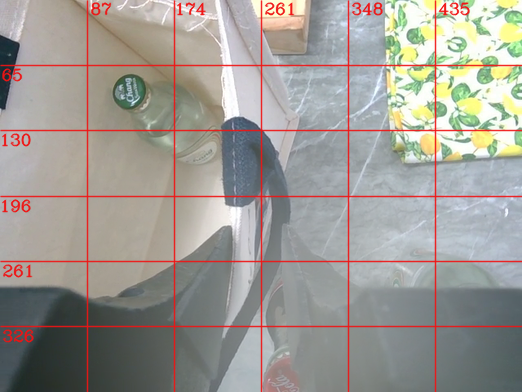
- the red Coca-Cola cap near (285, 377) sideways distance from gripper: 1.4 cm to the right
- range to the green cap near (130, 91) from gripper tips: 16.1 cm
